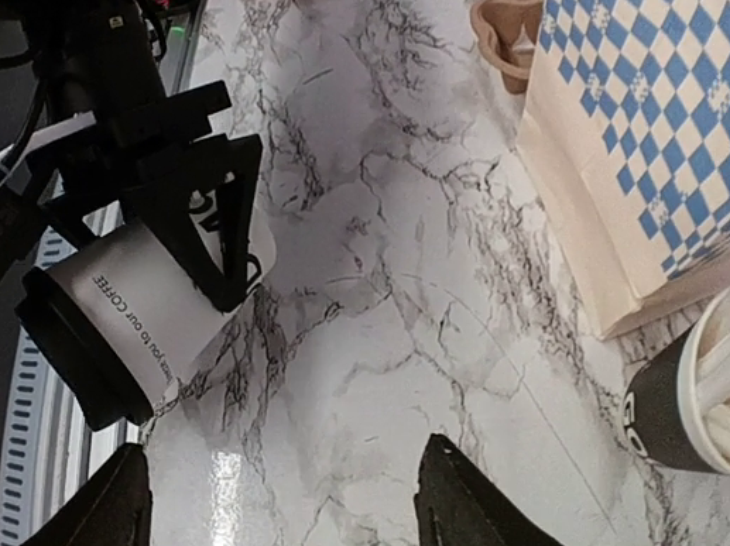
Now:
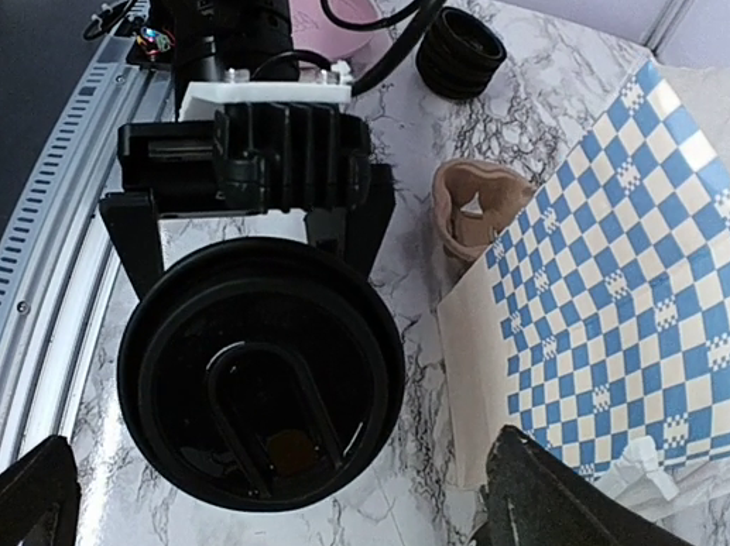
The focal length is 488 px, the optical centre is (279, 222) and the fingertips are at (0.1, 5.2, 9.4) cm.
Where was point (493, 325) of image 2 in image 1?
[574, 110]
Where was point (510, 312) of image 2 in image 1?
[585, 81]
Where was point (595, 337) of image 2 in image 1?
[682, 37]
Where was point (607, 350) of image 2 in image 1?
[701, 38]
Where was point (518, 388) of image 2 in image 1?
[625, 158]
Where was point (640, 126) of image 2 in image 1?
out of view
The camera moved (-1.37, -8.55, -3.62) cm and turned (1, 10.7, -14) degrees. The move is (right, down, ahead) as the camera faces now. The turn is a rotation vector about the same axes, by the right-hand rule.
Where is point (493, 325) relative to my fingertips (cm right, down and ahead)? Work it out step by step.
Match in image 1: (574, 110)
Lens distortion: too large to triangulate
Depth by eye ≈ 28.4 cm
Right of the camera ≈ 13.5 cm
Down from the camera ≈ 6.5 cm
From the fingertips = (right, down, depth) - fingertips = (13.5, 6.5, 28.4) - (0.1, 5.2, 9.4) = (13.4, 1.3, 19.0) cm
If I closed now, would that point be between the fingertips? no
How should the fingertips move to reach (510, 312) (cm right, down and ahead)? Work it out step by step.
Match in image 1: (585, 81)
Lens distortion: too large to triangulate
Depth by eye ≈ 26.5 cm
Right of the camera ≈ 13.7 cm
Down from the camera ≈ 5.3 cm
From the fingertips = (right, down, depth) - fingertips = (13.7, 5.3, 26.5) - (0.1, 5.2, 9.4) = (13.6, 0.1, 17.1) cm
If I closed now, would that point be between the fingertips? no
